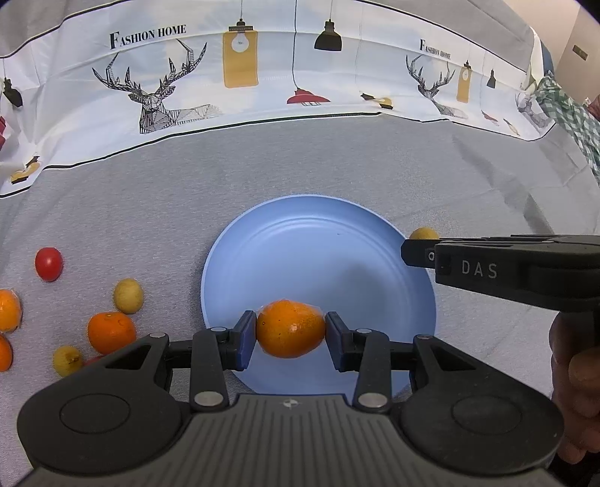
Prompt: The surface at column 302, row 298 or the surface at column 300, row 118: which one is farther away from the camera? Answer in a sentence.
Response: That's the surface at column 300, row 118.

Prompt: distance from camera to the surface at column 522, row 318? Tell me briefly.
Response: Depth: 25.8 centimeters.

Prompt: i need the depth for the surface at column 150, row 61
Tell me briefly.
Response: 33.5 centimeters, roughly.

